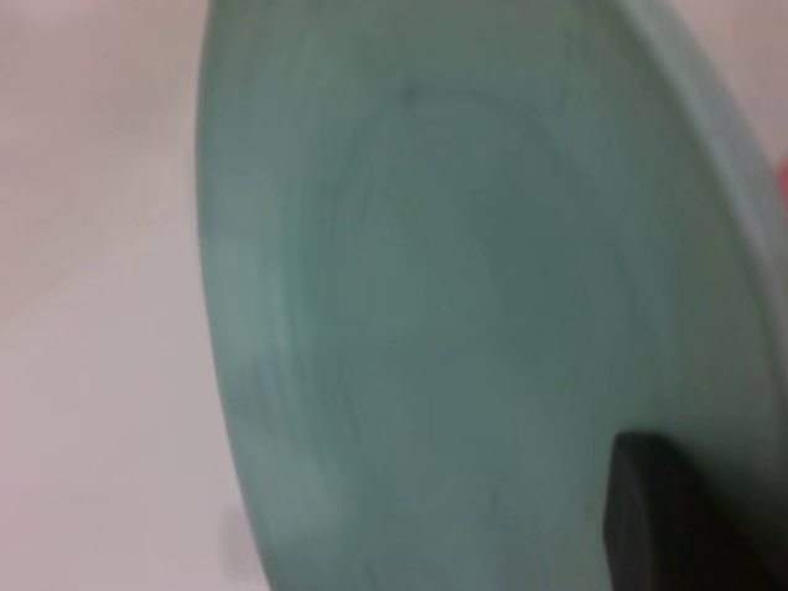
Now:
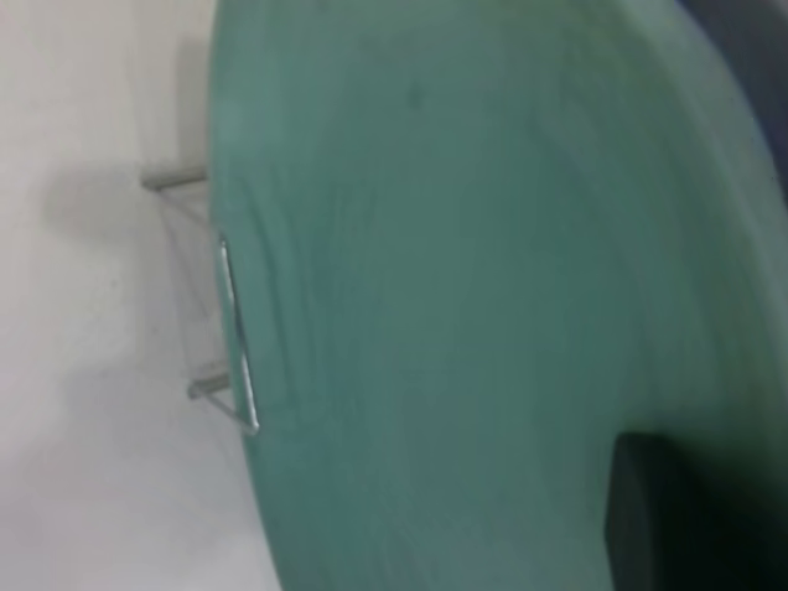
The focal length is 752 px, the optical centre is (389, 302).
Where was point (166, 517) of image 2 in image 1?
out of view
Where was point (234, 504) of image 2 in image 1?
out of view
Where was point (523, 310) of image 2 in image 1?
out of view
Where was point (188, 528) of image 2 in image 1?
out of view
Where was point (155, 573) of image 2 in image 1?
out of view
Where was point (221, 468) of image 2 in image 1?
out of view
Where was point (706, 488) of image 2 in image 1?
on the gripper
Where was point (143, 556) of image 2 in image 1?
out of view
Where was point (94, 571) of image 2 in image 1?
out of view
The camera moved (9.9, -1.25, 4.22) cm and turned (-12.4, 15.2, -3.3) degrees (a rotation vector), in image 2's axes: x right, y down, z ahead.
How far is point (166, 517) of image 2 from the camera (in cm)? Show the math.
Match in image 1: out of view, so can't triangulate
Estimated depth ≈ 32.0 cm
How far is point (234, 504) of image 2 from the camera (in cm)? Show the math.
Match in image 1: out of view, so can't triangulate
Estimated depth ≈ 33.2 cm
